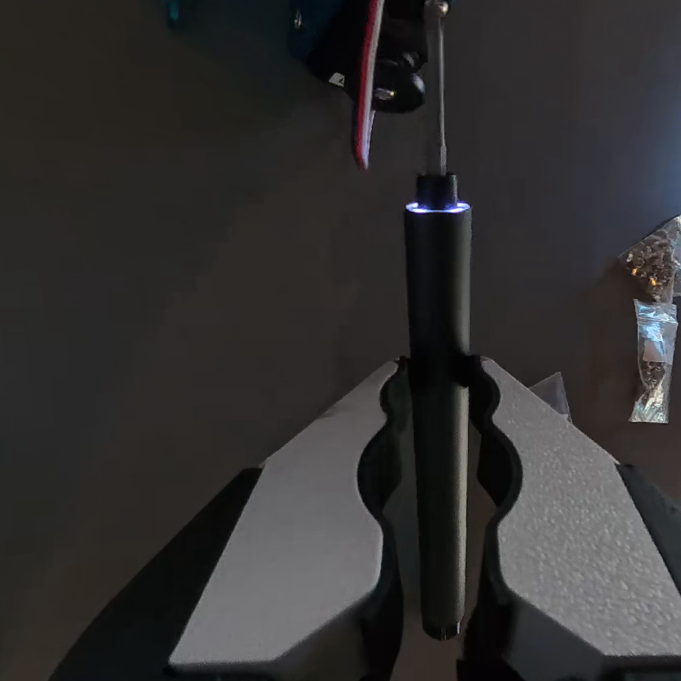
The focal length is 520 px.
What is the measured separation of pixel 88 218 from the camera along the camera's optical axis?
15.9cm

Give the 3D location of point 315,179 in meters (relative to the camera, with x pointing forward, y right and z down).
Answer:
(0.180, -0.005, -0.049)

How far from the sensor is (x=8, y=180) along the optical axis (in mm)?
154

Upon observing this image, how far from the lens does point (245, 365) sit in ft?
0.561

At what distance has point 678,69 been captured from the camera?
24.0cm

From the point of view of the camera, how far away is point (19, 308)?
15.3 cm

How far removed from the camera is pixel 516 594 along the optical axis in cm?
6.4

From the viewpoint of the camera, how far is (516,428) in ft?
0.320

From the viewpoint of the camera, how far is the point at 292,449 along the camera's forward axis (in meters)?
0.101

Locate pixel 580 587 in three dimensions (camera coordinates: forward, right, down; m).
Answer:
(0.063, 0.033, 0.035)

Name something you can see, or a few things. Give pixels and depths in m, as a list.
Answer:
- screw [436, 6]: 0.127 m
- electric screwdriver [437, 393]: 0.140 m
